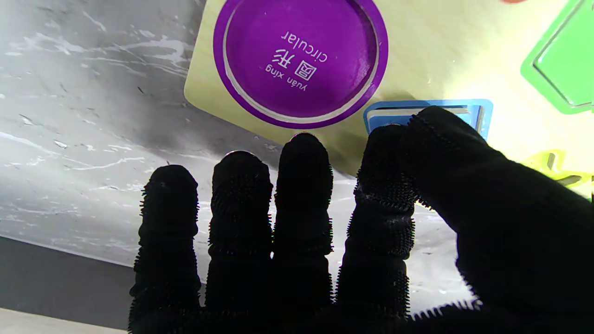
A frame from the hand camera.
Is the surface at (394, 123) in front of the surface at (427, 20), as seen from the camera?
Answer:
No
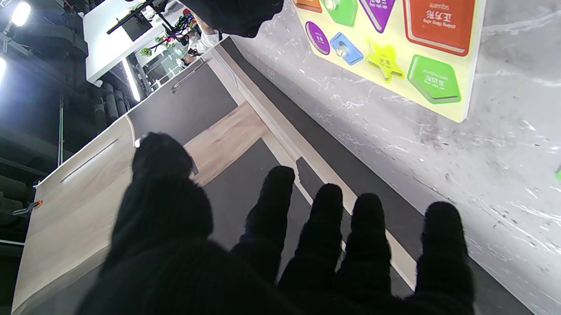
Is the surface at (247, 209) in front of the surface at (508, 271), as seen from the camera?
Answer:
No
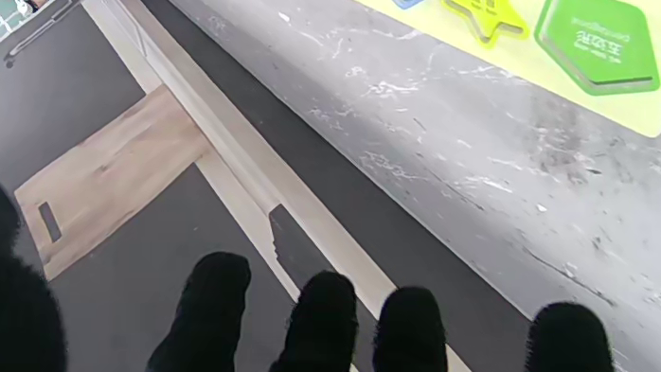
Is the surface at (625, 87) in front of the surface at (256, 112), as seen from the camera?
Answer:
Yes
